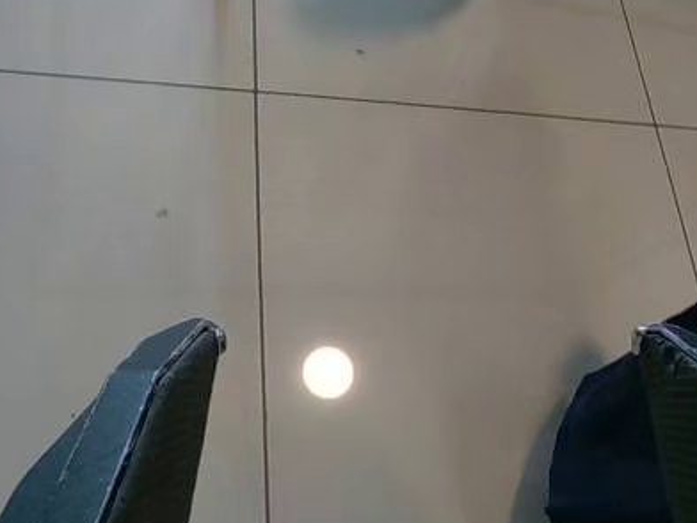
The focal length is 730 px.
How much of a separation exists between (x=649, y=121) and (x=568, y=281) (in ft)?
0.964

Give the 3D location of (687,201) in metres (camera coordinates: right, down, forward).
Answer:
(0.456, -0.081, 0.939)

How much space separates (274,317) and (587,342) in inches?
14.32

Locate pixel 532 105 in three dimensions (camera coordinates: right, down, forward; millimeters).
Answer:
(244, -207, 935)

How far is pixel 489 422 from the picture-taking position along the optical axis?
0.783 m

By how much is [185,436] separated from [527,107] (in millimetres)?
904

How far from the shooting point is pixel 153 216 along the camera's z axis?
0.785 m

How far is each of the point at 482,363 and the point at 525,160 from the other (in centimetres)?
27.3

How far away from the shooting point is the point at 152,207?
788mm

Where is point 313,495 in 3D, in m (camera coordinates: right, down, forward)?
(-0.034, 0.232, 0.720)

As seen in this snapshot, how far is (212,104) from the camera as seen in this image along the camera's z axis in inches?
33.27

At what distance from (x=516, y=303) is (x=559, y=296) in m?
0.055

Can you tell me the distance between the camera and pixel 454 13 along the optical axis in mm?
974

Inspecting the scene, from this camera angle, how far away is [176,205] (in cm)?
79.3

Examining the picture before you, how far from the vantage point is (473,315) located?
817 millimetres

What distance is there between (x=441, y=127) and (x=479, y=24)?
18.7 cm

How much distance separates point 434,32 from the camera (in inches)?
37.54

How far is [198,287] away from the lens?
2.496 ft
